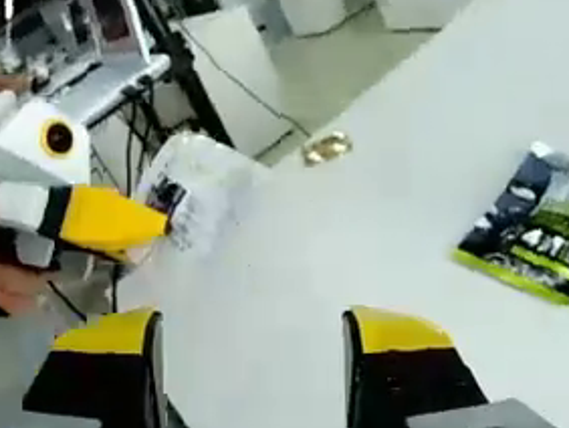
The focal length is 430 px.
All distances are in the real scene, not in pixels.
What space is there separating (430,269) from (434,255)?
0.65 inches

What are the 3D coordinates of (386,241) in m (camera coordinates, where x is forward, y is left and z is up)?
(0.383, -0.092, -0.027)

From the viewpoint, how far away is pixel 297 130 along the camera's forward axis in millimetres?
2267

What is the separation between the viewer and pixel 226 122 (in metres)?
2.084

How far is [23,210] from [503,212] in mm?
355

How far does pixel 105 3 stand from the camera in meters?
0.521

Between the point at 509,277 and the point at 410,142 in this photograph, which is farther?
the point at 410,142

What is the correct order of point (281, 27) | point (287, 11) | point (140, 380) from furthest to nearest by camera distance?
point (281, 27), point (287, 11), point (140, 380)

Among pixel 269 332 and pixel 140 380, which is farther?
pixel 269 332

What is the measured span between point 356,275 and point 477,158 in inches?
7.13

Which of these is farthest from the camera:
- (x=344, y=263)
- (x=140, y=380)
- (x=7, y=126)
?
(x=344, y=263)

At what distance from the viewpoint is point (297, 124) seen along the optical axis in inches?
91.22

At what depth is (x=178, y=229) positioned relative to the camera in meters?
0.174

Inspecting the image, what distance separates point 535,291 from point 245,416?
22.5 centimetres

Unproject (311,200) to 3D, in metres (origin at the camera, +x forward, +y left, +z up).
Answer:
(0.474, -0.030, 0.014)

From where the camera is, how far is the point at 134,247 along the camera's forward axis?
180 millimetres

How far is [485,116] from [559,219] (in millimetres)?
200

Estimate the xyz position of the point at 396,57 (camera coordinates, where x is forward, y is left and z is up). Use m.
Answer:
(2.551, -0.737, 0.979)

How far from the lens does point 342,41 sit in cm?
321.5

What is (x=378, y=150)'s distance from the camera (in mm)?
500

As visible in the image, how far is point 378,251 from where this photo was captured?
1.238ft

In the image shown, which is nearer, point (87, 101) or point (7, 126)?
point (7, 126)
